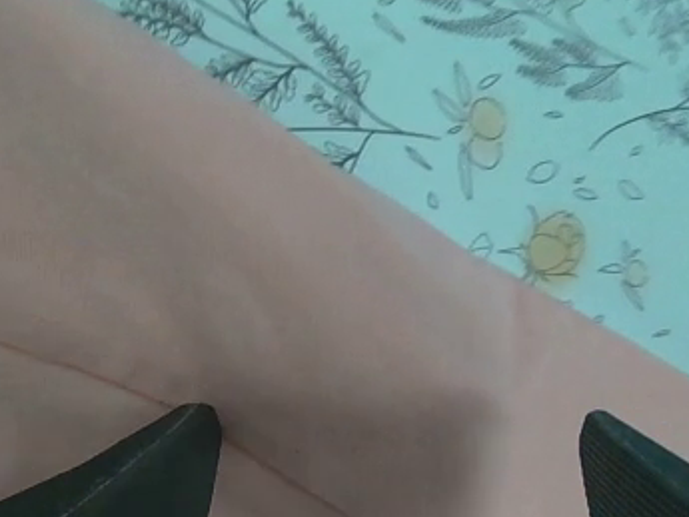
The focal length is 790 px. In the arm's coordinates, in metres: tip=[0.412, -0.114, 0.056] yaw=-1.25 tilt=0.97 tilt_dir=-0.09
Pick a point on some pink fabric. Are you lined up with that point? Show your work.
Pink fabric: at (48, 240)
Spot straight below the gripper: (358, 418)
Gap right in the image ~ -0.058 m
Gap up in the image ~ 0.034 m
Image right, in the arm's axes = (cos(yaw), sin(yaw)) = (cos(-1.25), sin(-1.25)) = (0.315, -0.949)
Image up, in the arm's axes = (-sin(yaw), cos(yaw)) = (0.949, 0.315)
Move = gap right * image right + gap up * image up = -0.058 * (0.315, -0.949) + 0.034 * (0.949, 0.315) = (0.014, 0.066) m
Goal = tip + move = (0.412, -0.114) + (0.014, 0.066) = (0.426, -0.048) m
Distance to move = sqrt(0.014**2 + 0.066**2) = 0.067 m
Lined up (within 0.02 m)? 0.067 >= 0.02, so no
